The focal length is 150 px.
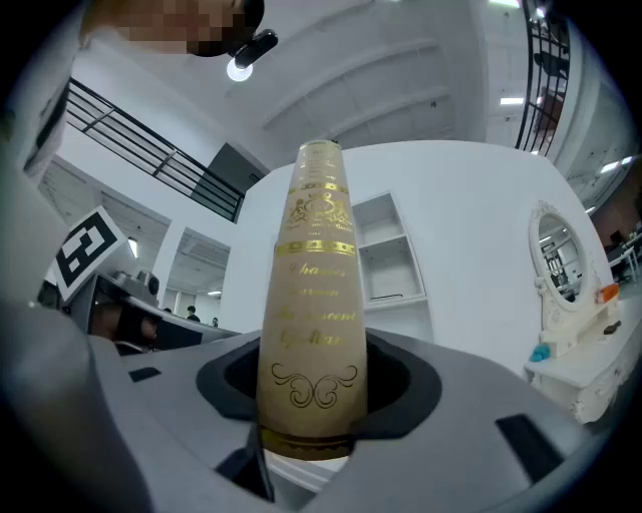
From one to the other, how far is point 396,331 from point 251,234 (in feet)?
6.808

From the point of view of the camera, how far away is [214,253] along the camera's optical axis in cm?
268.9

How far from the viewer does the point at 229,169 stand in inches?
124.87

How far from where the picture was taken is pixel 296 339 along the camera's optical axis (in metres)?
0.064

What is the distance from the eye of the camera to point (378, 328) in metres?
0.812

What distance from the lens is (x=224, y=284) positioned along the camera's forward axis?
204.5 cm

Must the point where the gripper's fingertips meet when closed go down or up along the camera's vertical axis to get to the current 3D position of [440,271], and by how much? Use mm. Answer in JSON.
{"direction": "down", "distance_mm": 40}

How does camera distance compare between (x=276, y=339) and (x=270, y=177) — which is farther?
(x=270, y=177)

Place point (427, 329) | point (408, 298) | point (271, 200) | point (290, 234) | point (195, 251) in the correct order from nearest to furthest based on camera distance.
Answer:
point (290, 234) → point (408, 298) → point (427, 329) → point (271, 200) → point (195, 251)

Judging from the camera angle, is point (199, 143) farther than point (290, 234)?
Yes

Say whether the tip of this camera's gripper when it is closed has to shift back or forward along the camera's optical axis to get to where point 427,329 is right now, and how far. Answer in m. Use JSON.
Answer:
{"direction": "forward", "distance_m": 0.563}

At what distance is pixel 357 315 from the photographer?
0.079 metres

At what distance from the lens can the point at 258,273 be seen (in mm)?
1634

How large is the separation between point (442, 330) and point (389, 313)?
0.307 metres

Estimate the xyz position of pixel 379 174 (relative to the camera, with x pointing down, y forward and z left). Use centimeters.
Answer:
(-70.9, 120.7, -53.4)

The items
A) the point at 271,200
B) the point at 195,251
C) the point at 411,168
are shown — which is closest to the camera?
the point at 411,168

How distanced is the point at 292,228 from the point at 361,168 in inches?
62.08

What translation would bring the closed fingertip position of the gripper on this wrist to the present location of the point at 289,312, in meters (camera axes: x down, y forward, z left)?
(-0.024, -0.035, 0.008)

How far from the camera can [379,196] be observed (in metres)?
0.855

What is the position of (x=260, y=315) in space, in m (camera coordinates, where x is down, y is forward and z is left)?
(0.602, 1.372, 0.585)

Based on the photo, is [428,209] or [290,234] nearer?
[290,234]

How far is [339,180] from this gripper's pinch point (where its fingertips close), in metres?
0.117

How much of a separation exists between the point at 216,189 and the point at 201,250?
1.248 meters

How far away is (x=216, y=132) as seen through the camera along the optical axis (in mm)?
2527

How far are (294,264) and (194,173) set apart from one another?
11.397ft

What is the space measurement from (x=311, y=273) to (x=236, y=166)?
4509 millimetres

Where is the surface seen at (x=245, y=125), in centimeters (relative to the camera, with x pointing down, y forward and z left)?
(-334.9, 298.8, 193.9)
